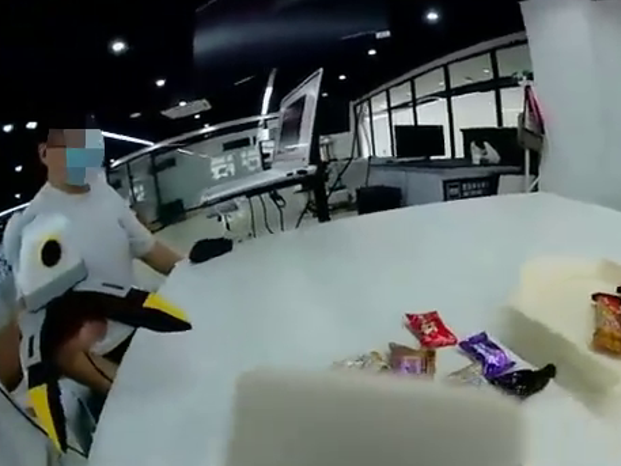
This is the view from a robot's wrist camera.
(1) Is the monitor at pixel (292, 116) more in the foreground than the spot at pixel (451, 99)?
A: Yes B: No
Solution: A
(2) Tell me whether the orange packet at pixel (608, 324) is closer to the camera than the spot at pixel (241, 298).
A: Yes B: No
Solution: A
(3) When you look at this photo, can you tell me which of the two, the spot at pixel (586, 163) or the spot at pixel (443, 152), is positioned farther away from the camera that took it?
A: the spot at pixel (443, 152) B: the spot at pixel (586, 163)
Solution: A
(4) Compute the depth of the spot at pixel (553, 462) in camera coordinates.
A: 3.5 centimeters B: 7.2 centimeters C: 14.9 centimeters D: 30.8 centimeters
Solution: B
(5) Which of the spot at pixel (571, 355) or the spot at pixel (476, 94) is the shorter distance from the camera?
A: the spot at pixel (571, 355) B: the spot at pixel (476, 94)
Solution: A
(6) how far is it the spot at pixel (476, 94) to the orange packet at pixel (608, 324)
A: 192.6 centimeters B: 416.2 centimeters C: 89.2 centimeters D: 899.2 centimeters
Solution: B
